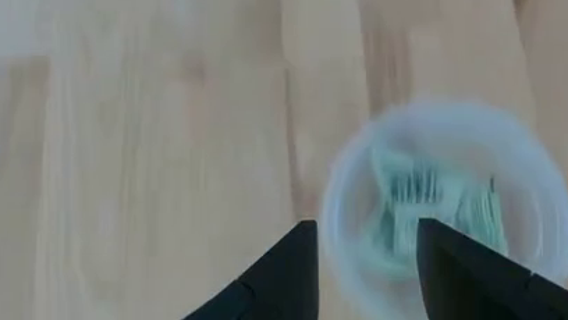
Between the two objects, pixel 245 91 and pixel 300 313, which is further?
pixel 245 91

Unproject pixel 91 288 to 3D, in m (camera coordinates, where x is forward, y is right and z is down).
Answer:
(0.248, -0.102, 0.068)

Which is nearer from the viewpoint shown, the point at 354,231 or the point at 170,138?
the point at 354,231

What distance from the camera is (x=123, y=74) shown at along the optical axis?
27.6 cm

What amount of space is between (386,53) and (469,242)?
19.3cm

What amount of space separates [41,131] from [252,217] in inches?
5.31

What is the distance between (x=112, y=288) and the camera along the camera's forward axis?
0.811 ft

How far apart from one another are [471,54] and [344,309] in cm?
16.2

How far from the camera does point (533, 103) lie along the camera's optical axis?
245 millimetres

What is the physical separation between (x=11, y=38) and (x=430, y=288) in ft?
0.973

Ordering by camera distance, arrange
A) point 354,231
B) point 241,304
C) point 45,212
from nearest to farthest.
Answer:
point 241,304, point 354,231, point 45,212

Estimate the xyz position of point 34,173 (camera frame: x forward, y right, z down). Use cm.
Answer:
(26.7, -14.1, 0.7)

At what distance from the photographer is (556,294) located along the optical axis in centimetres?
6.5

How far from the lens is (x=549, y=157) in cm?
23.5

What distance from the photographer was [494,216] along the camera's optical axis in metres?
0.216

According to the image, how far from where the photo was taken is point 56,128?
0.892ft

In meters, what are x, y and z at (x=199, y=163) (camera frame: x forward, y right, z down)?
(0.258, -0.047, 0.002)

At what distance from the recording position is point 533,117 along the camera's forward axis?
0.243 m

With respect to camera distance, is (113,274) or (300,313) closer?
(300,313)

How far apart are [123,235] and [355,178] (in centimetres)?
13.0

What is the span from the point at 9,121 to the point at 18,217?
0.058 metres

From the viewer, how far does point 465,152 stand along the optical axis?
0.796ft

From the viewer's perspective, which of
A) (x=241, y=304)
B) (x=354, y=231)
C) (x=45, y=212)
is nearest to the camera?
(x=241, y=304)
